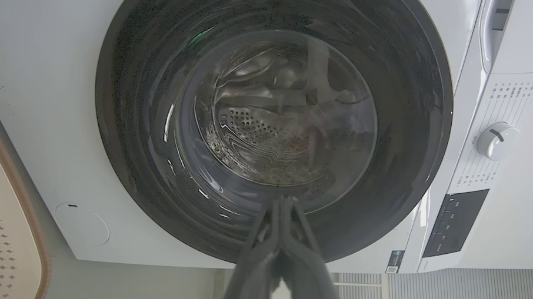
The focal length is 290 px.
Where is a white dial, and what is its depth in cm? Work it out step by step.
Pixel: (500, 136)
Edges: (488, 157), (508, 124)
Size in the image = sqrt((508 - 488)^2 + (157 - 124)^2) = 39 px
Physical size ≈ 5.4 cm
Depth = focal length * physical size / size in the image = 290 * 5.4 / 39 = 40.2 cm
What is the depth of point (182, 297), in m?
1.27
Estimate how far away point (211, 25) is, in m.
0.36
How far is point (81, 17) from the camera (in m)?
0.37
